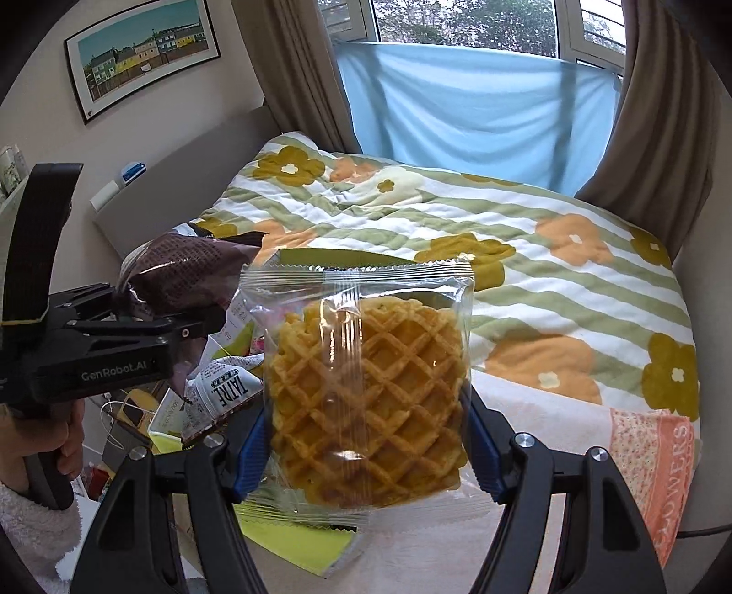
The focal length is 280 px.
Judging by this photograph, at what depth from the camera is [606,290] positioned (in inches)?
22.19

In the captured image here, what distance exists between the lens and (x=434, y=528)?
0.229 m

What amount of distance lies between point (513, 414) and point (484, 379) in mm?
63

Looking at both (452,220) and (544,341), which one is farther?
(452,220)

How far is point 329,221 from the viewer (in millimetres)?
939

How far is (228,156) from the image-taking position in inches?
42.40

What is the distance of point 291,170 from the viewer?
41.75 inches

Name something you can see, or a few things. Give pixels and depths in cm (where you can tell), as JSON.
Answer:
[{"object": "blue sheet", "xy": [476, 105], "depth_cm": 94.2}, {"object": "floral quilt", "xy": [526, 256], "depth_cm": 68.5}, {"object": "clear waffle packet", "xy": [366, 393]}]

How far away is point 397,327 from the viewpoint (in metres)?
0.107

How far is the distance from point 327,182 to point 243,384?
1.055 meters

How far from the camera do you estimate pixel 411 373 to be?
10.2 centimetres

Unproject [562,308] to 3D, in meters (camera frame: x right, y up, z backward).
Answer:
(0.476, 0.011, -0.558)

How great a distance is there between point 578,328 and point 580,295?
4.45 inches

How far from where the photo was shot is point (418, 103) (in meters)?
1.061

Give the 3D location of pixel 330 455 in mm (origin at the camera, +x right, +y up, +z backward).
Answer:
(-13, -53, -94)

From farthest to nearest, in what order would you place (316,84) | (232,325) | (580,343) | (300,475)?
(316,84) → (580,343) → (232,325) → (300,475)

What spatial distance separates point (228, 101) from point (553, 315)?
5.363 ft

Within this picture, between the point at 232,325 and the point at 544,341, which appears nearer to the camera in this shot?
the point at 232,325
